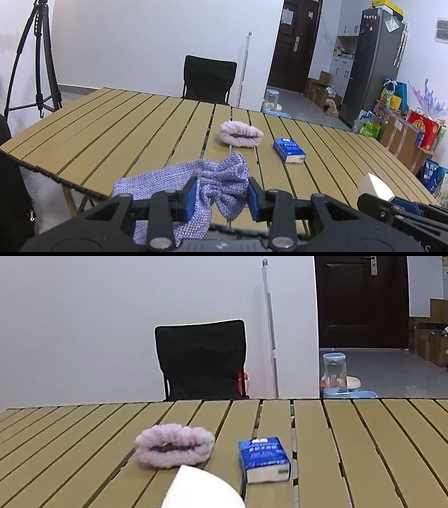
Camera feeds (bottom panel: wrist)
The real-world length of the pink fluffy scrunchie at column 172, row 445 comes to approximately 10.6 centimeters.
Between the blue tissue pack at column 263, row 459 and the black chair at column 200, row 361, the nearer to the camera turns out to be the blue tissue pack.
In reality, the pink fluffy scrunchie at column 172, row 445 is 5.9 centimeters wide.
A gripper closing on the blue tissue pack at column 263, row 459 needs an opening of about 5.9 centimeters.
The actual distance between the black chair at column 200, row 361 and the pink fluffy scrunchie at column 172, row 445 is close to 101.4 centimeters.
